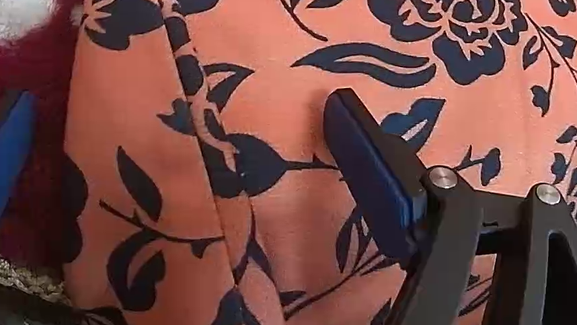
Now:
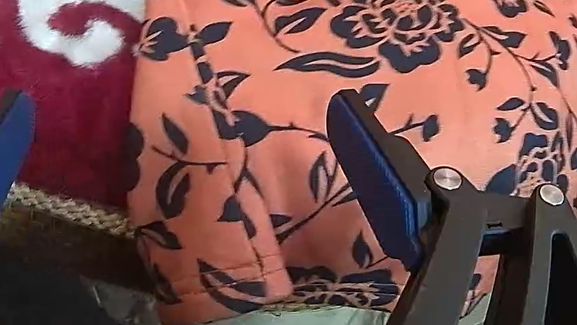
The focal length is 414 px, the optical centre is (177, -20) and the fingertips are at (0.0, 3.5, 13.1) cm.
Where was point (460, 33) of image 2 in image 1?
[524, 35]
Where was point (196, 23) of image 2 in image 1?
out of view
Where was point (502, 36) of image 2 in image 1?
[558, 42]
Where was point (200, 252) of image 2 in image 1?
out of view
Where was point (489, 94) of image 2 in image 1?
[550, 121]
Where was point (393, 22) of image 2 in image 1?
[449, 7]
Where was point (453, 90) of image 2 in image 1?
[518, 114]
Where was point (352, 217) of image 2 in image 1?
[384, 286]
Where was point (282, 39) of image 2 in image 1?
[302, 16]
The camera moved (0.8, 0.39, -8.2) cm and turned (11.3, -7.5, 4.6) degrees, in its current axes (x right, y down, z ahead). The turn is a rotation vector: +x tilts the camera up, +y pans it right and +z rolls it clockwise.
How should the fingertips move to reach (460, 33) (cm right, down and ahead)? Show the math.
In image 1: (524, 35)
Lens distortion: too large to triangulate
Depth by eye ≈ 18.1 cm
Right of the camera ≈ 15.0 cm
Down from the camera ≈ 2.8 cm
Offset = (right, down, depth) − fingertips = (15.0, 2.8, 18.1) − (0.0, 3.5, 13.1) = (15.0, -0.7, 5.0) cm
Would closing now pinch that exact spot? no
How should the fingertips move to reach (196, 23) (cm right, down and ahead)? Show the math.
In image 1: out of view, so can't triangulate
Depth by eye ≈ 22.3 cm
Right of the camera = (x − centre x) × depth / focal length = (196 − 177) × 22.3 / 414 = 1.0 cm
Down from the camera = (y − centre y) × depth / focal length = (23 − (-20)) × 22.3 / 414 = 2.3 cm
Offset = (right, down, depth) − fingertips = (1.0, 2.3, 22.3) − (0.0, 3.5, 13.1) = (1.0, -1.2, 9.2) cm
Would closing now pinch that exact spot? no
